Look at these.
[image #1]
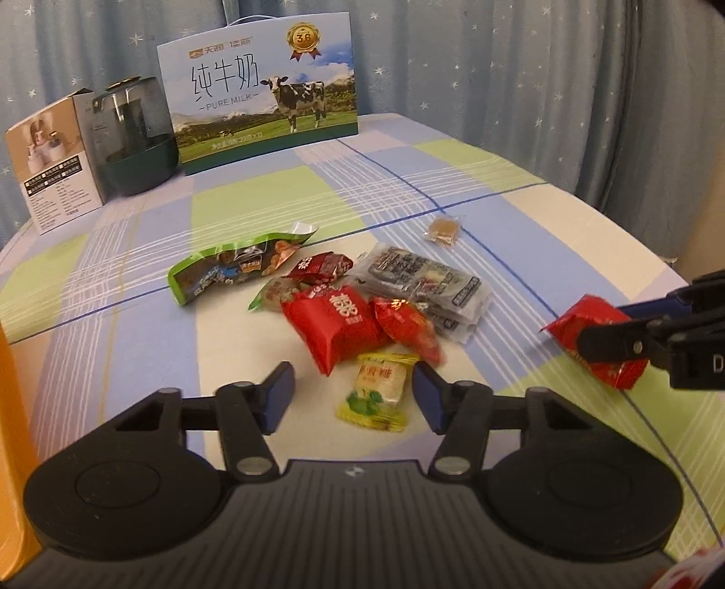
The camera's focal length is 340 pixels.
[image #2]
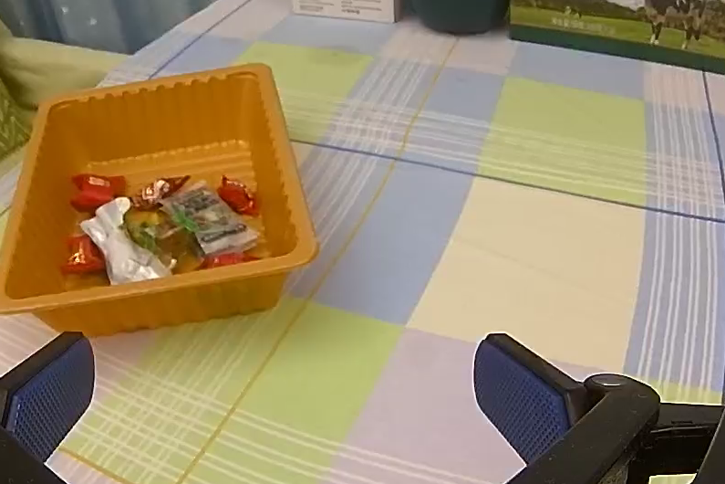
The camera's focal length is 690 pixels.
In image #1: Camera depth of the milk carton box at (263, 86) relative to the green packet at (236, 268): farther.
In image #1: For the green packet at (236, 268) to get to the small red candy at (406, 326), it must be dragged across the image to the right.
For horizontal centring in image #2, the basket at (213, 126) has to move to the right.
